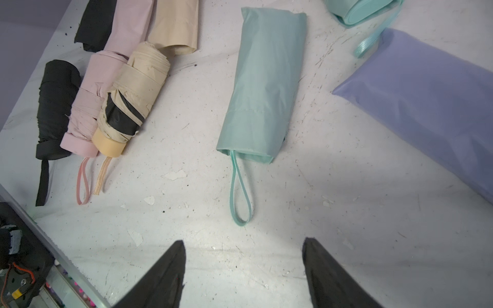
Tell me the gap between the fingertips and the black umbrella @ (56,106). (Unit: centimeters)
40.0 centimeters
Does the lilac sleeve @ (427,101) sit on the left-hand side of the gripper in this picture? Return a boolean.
false
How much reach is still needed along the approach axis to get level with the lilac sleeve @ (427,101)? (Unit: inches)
2.9 inches
